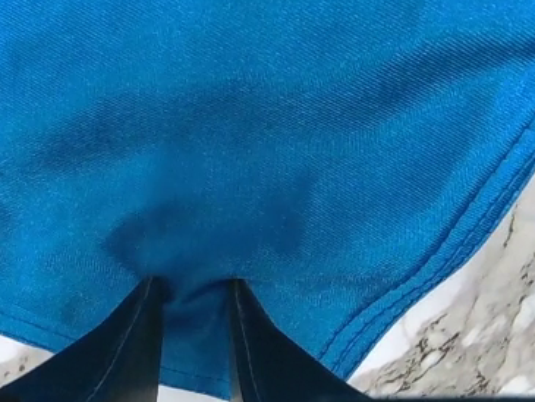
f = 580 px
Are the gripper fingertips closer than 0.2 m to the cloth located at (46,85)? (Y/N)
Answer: Y.
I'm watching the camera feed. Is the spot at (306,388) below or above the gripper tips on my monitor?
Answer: Below.
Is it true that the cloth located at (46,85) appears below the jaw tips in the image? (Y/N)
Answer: N.
